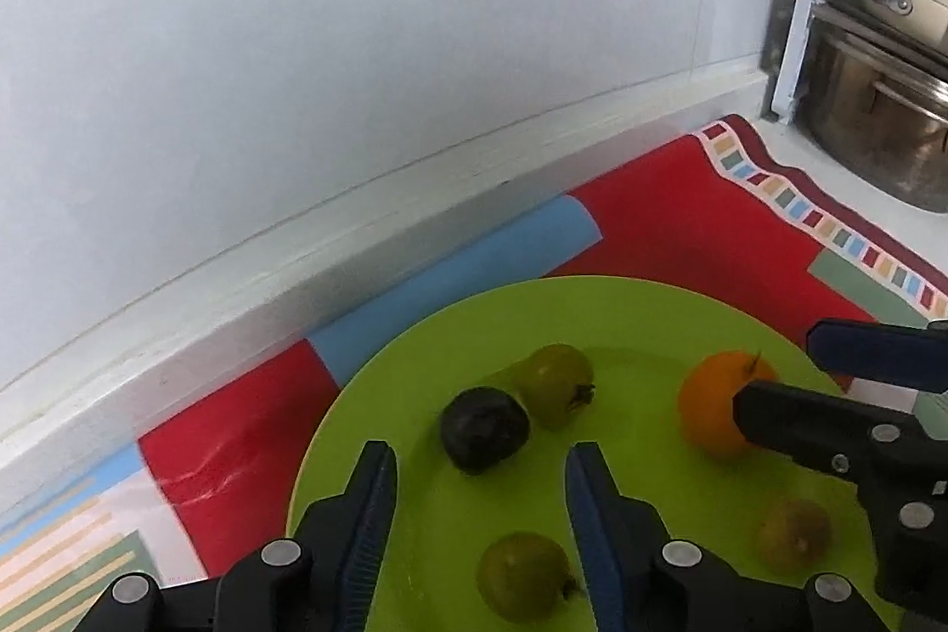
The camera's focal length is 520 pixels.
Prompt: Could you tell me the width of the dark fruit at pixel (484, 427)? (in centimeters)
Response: around 2.9 centimeters

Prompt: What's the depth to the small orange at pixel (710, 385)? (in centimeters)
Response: around 17.2 centimeters

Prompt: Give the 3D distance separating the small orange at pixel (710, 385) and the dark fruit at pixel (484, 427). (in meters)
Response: around 0.081 meters

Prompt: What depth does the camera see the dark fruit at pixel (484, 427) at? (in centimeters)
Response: around 16.9 centimeters

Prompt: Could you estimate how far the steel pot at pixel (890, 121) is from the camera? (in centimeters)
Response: around 29.8 centimeters

